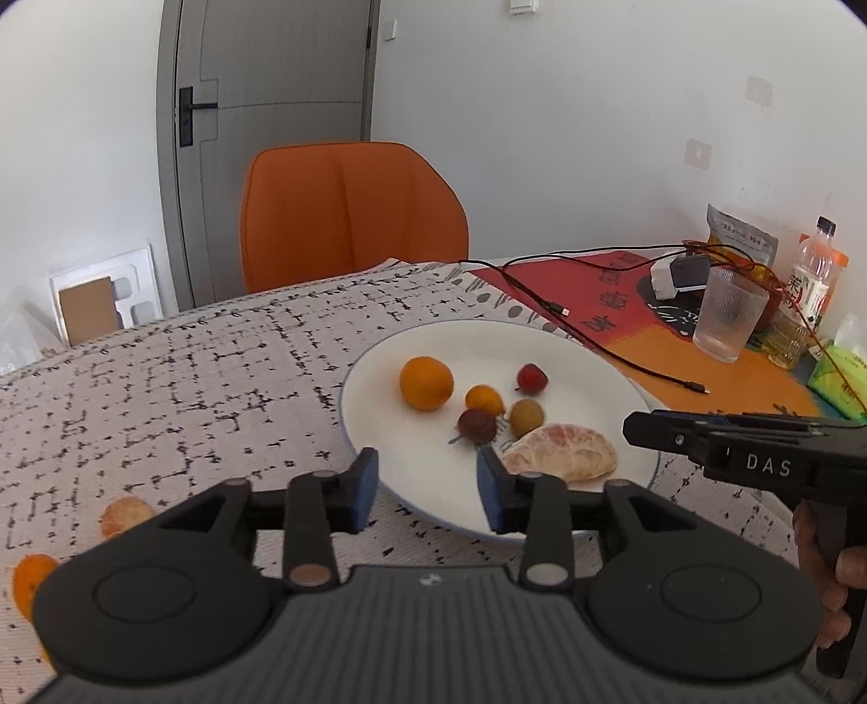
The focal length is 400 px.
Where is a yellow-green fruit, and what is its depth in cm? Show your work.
Location: (526, 417)
Opposite edges: (510, 424), (540, 407)
Span in pixels = √((540 - 510)² + (424 - 407)²) = 34 px
Real span ≈ 2.3 cm
Depth = focal length · real span / span in pixels = 400 · 2.3 / 34 = 27.1 cm
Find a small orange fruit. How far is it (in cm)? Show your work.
Location: (484, 399)
Opposite edges: (466, 394), (504, 404)
Span in pixels = √((504 - 466)² + (404 - 394)²) = 39 px
Real span ≈ 2.7 cm
Depth = focal length · real span / span in pixels = 400 · 2.7 / 39 = 27.7 cm
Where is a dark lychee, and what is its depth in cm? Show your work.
Location: (476, 425)
Opposite edges: (459, 418), (496, 434)
Span in pixels = √((496 - 459)² + (434 - 418)²) = 40 px
Real span ≈ 2.6 cm
Depth = focal length · real span / span in pixels = 400 · 2.6 / 40 = 26.0 cm
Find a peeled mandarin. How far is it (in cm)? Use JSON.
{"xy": [125, 515], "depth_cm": 16.2}
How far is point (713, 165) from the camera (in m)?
0.56
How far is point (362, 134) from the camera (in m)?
1.52
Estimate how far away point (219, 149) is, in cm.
121.4
